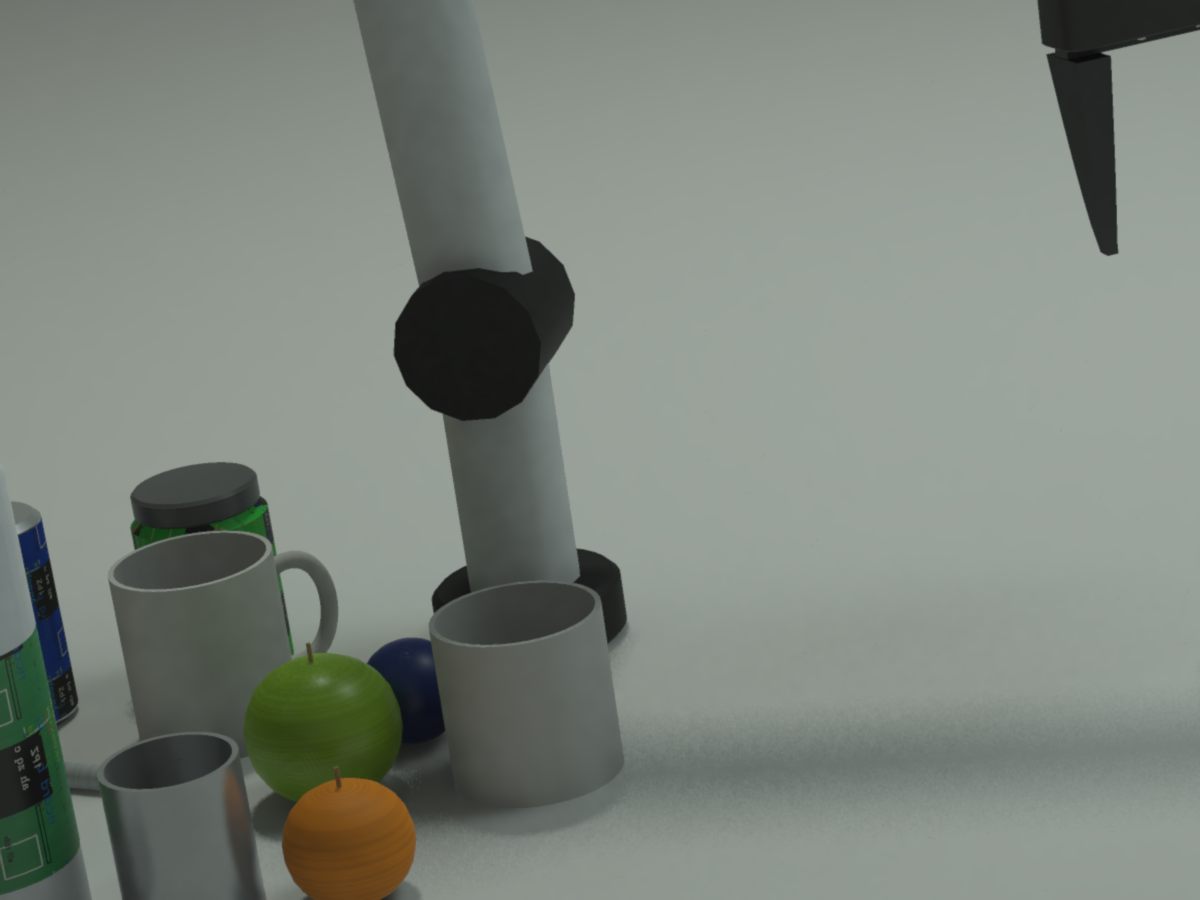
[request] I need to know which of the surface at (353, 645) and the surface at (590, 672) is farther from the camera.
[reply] surface at (353, 645)
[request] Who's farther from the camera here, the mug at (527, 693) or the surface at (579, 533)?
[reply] surface at (579, 533)
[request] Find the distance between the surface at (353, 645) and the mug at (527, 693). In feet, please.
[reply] 1.0
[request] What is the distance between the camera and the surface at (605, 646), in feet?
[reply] 5.5
